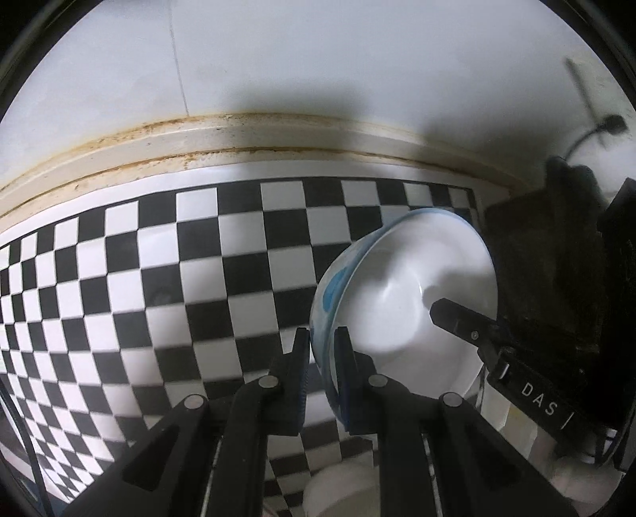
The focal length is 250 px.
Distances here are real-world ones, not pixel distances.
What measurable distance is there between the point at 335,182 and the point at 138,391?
1.008 ft

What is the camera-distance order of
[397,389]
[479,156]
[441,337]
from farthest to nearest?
[479,156] → [441,337] → [397,389]

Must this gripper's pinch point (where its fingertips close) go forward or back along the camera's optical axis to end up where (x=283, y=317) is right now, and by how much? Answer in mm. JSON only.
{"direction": "forward", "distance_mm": 94}

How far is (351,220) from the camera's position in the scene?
9.99 inches

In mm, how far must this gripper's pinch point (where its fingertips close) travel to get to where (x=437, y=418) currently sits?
82

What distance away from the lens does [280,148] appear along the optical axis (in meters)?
0.23

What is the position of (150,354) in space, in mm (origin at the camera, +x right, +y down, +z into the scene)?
(-164, 83, 182)

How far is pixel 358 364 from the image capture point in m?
0.09

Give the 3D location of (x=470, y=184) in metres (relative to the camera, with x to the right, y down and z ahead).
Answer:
(0.250, -0.139, 0.332)

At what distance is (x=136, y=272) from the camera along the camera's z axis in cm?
18.3

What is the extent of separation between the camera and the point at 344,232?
250 millimetres

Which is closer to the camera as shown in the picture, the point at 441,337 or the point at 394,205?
the point at 441,337

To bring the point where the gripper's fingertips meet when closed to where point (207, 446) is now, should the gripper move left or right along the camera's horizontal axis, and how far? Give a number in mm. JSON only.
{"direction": "left", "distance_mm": 34}

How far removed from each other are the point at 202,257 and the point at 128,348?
0.405 ft

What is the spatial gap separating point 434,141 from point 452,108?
0.216ft

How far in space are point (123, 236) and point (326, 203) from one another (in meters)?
0.21

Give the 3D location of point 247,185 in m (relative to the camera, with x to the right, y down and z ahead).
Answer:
(-0.072, -0.081, 0.223)

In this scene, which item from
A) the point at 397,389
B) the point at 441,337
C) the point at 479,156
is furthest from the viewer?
the point at 479,156

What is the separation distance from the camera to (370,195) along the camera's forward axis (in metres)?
0.26

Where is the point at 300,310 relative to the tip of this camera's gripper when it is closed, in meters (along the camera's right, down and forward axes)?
(-0.019, 0.005, 0.099)

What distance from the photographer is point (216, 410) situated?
0.06 metres

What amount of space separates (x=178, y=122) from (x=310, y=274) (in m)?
0.20

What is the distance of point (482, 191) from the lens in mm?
340

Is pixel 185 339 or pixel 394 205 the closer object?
pixel 185 339

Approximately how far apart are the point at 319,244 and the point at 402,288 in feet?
0.34

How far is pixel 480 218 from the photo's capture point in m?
0.33
